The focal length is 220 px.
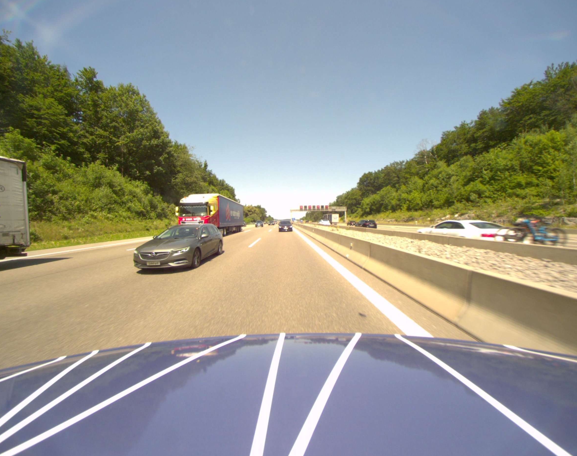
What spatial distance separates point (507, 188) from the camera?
35.2 meters

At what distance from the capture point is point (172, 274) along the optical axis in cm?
718

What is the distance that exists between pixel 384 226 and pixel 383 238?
55.2 ft

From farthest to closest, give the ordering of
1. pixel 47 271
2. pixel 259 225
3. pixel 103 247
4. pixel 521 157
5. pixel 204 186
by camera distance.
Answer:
1. pixel 204 186
2. pixel 259 225
3. pixel 521 157
4. pixel 103 247
5. pixel 47 271

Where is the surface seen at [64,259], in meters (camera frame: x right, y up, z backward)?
(-11.17, -1.55, -10.88)

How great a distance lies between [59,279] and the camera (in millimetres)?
6818

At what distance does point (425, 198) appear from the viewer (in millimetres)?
53313

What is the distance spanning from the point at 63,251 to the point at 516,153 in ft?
189

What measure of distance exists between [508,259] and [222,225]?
1969 centimetres

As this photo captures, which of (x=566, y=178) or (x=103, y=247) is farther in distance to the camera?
(x=566, y=178)

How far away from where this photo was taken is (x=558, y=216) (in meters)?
24.9

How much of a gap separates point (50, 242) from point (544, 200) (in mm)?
54479

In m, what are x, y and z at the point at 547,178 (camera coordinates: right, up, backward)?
(35.18, 6.79, -31.30)

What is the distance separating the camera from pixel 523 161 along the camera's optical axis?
114 feet

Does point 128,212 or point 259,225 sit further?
point 259,225

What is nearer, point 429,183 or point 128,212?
point 128,212

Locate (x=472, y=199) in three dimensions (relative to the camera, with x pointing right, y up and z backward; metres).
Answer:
(31.20, 4.82, -38.96)

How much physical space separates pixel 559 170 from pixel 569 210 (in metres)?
4.92

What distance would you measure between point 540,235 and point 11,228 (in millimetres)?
17978

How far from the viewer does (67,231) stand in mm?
20045

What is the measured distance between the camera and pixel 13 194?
7.97 meters

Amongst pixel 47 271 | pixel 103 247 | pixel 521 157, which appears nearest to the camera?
pixel 47 271

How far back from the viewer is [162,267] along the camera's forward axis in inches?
252
